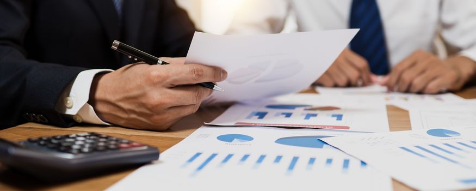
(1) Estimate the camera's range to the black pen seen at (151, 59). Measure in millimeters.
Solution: About 737 mm.
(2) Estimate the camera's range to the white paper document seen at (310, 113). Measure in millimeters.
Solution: About 824 mm.
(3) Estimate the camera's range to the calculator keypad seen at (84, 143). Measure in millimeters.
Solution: About 579 mm.
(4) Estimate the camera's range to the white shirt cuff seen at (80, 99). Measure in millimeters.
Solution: About 743 mm.
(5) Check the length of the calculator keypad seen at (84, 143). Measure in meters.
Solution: About 0.106 m.
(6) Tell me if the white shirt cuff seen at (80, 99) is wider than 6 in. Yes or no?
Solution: No.
